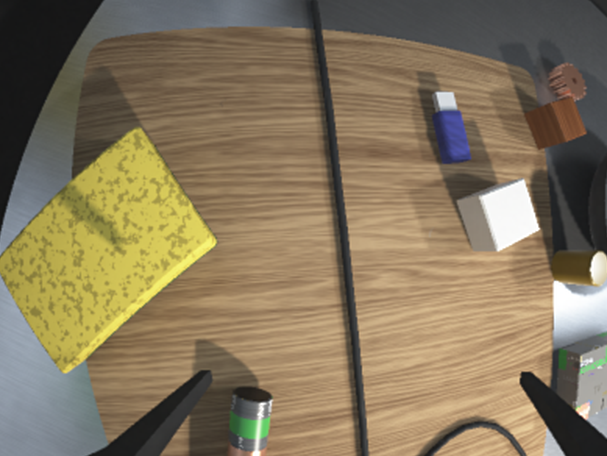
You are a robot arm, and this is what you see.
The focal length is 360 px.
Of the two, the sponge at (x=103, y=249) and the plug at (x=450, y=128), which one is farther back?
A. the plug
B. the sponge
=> A
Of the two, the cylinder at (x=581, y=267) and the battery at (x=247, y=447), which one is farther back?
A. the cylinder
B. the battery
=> A
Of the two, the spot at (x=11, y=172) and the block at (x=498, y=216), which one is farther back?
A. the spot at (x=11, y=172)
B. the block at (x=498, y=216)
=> A
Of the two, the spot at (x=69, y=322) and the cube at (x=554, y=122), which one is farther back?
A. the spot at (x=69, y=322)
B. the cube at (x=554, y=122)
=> B
